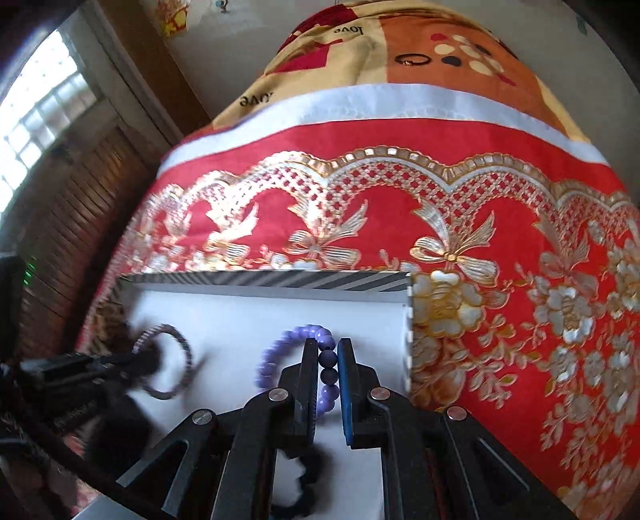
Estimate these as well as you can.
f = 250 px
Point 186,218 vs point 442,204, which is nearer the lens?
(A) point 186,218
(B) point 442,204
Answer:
B
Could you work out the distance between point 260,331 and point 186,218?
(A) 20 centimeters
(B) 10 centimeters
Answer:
A
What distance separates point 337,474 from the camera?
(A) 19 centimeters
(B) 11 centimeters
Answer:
B
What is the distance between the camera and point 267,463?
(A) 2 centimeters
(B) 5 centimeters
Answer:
B
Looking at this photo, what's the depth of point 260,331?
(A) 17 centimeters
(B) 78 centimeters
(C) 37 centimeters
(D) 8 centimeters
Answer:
A
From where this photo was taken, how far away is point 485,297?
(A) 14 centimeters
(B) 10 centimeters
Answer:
A
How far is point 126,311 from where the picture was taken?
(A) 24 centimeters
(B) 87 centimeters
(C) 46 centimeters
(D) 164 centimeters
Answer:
A
